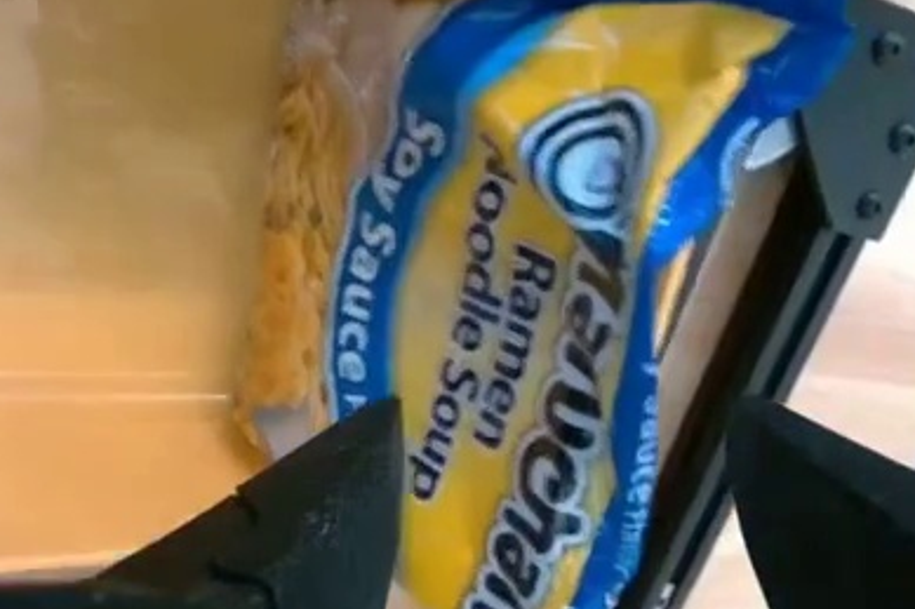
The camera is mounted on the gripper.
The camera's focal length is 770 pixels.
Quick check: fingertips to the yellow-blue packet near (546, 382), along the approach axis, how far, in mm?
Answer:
9 mm.
